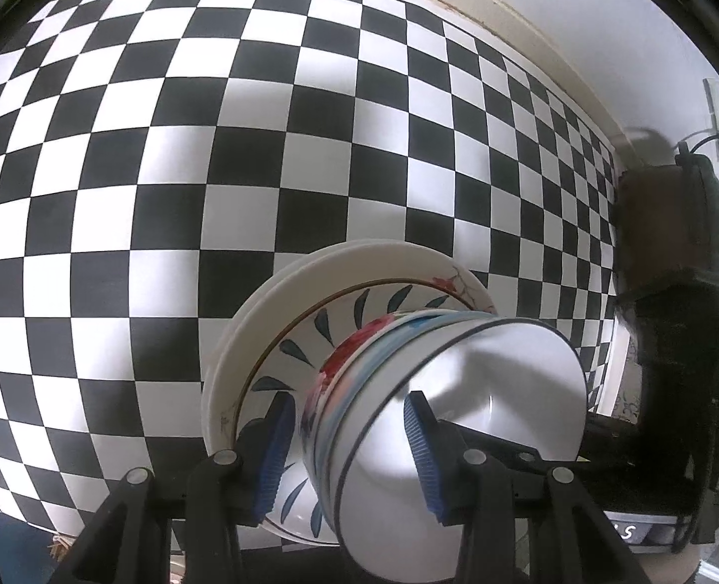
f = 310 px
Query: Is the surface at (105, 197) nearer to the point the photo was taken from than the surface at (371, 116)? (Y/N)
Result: Y
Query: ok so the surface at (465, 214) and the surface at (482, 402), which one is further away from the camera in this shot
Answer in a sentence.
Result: Checking the surface at (465, 214) against the surface at (482, 402), the farther from the camera turns out to be the surface at (465, 214).
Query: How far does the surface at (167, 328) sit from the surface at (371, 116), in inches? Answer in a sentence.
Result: As the crow flies, the surface at (371, 116) to the surface at (167, 328) is 6.2 in.
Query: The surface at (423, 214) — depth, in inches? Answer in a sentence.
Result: The surface at (423, 214) appears at a camera distance of 7.0 in.
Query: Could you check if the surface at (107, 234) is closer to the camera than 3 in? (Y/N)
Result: N
